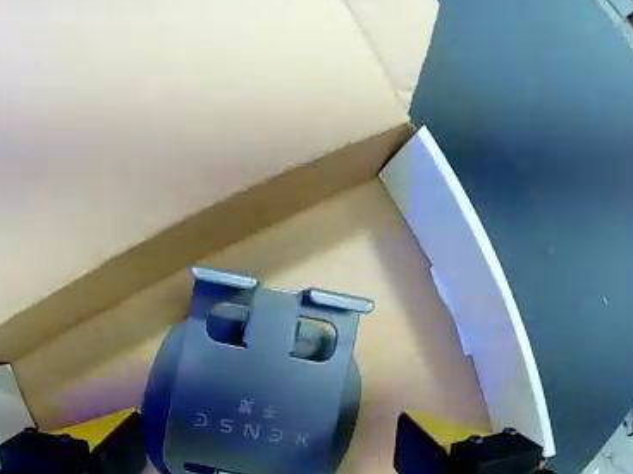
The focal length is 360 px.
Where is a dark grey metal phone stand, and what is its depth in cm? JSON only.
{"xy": [251, 406], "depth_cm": 11.3}
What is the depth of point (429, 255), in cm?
13.9
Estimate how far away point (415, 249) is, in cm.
14.3
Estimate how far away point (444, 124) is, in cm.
15.0
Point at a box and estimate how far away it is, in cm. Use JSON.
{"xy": [49, 158], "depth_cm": 8.0}
